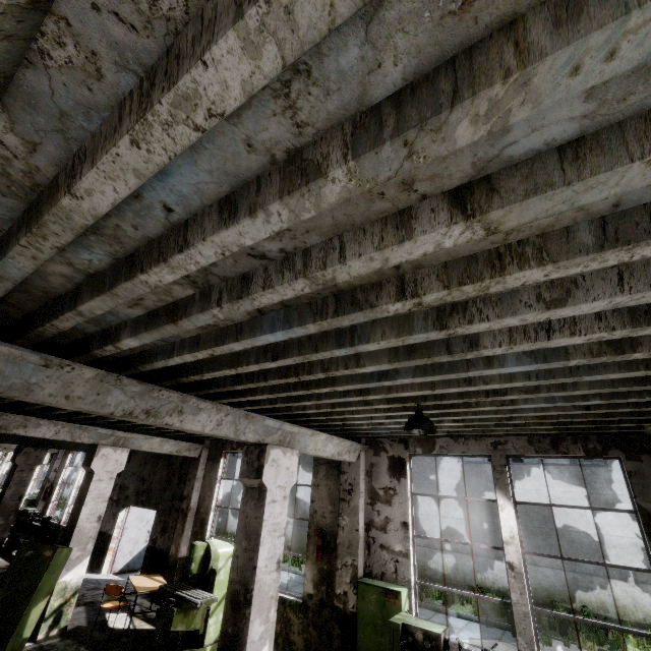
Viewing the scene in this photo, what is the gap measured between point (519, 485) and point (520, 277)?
51.9 ft

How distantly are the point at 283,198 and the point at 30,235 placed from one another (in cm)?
147

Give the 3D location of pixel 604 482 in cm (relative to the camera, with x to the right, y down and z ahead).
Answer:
(1074, 604, 1252)

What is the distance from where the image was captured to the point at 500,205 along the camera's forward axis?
54.6 inches

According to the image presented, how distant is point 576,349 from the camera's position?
2773mm

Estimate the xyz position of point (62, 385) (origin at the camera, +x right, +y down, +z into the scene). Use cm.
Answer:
(-264, 60, 327)

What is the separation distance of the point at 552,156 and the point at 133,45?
1583 millimetres

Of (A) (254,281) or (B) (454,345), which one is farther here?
(B) (454,345)

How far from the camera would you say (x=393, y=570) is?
6.57 meters

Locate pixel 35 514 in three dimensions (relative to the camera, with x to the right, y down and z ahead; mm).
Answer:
(-12205, 7930, 13680)

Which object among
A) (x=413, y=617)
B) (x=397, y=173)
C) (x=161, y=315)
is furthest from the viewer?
(x=413, y=617)

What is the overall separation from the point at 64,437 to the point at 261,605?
6.59 metres

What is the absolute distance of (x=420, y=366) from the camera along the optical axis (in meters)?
3.49

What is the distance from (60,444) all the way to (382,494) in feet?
41.8

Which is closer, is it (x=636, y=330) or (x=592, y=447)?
(x=636, y=330)

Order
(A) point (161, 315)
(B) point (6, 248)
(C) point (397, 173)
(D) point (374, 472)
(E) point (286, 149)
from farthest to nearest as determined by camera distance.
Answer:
(D) point (374, 472), (A) point (161, 315), (B) point (6, 248), (E) point (286, 149), (C) point (397, 173)

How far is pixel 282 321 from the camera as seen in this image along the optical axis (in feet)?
8.75

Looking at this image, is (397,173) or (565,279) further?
(565,279)

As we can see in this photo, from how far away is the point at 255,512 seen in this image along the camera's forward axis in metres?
5.06

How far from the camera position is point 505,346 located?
2.63m

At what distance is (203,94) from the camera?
3.45 ft

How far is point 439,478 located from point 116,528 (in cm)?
1388

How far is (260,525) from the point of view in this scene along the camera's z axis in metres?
4.91
